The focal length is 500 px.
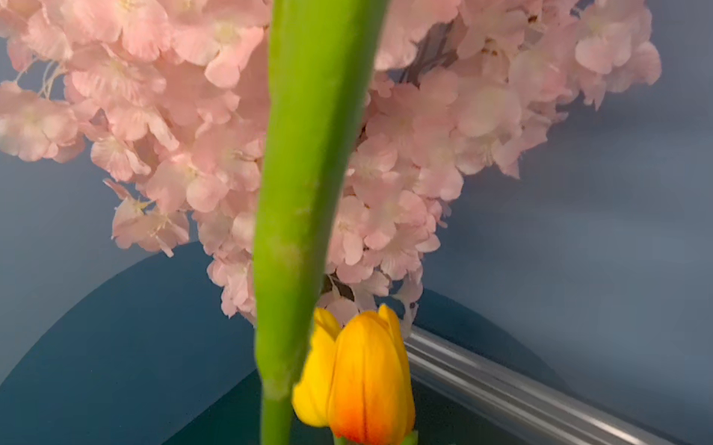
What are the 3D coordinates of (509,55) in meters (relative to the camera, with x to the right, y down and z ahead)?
(0.070, -0.076, 0.263)

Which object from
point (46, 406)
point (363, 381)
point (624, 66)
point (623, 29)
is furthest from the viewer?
point (46, 406)

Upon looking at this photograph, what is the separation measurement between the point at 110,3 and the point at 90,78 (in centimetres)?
3.8

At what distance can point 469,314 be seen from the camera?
1.966ft

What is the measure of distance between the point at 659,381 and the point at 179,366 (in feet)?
1.653

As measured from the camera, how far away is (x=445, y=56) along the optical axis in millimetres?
280

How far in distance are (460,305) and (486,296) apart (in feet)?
0.125

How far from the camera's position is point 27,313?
490 millimetres

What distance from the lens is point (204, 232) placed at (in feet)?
0.903

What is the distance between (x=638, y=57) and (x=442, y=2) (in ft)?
0.325

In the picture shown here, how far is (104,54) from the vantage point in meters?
0.197

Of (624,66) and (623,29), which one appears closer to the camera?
(623,29)

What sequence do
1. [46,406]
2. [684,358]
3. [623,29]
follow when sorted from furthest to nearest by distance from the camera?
[46,406], [684,358], [623,29]

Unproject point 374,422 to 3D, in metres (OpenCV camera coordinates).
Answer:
(0.004, 0.065, 0.184)

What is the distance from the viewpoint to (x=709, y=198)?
0.405 metres

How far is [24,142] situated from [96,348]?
1.301ft

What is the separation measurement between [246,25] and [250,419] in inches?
22.30

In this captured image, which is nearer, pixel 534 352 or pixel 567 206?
pixel 567 206

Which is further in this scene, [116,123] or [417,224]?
[417,224]

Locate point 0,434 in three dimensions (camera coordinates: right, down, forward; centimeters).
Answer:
(-38.3, 21.4, 48.1)

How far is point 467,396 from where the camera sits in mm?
569

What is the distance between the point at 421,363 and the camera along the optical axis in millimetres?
613

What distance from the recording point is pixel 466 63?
278 millimetres
